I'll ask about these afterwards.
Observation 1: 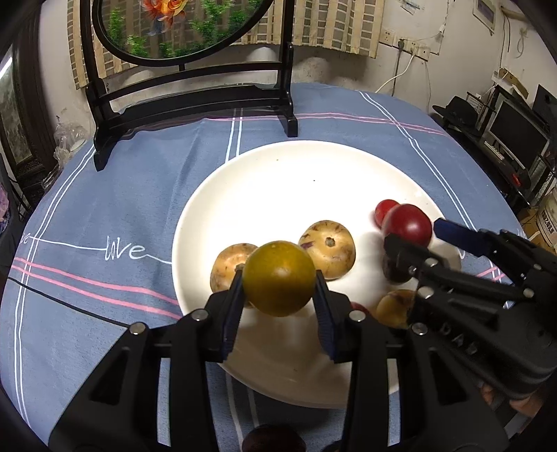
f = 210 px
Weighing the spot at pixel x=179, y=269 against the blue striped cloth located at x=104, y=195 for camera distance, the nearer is the spot at pixel x=179, y=269.
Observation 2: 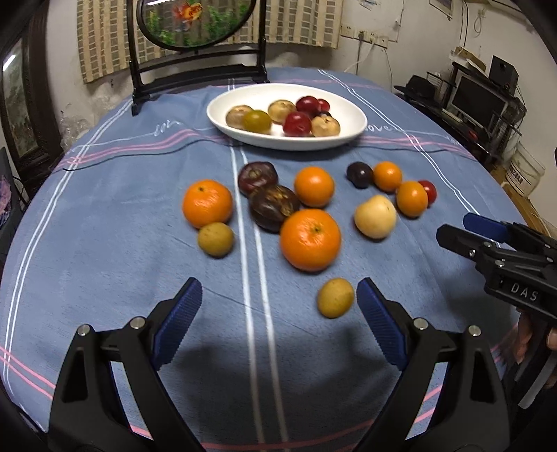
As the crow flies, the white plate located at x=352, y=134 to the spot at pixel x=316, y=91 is 20.3 centimeters.
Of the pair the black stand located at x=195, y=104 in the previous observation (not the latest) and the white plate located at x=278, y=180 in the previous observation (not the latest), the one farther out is the black stand.
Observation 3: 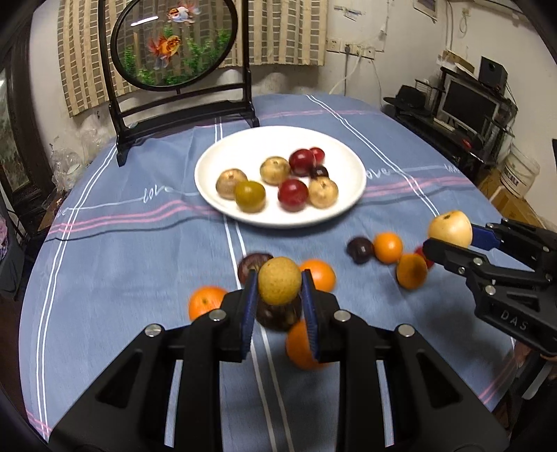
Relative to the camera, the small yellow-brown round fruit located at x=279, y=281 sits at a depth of 10.7 centimeters.
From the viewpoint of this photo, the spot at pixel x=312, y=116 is 50.7 centimeters away.
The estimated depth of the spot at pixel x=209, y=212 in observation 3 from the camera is 27.9 centimeters.
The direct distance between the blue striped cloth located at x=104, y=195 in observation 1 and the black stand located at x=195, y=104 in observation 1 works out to 21.0 centimeters.
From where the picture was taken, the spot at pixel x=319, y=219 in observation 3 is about 23.1 centimeters away.
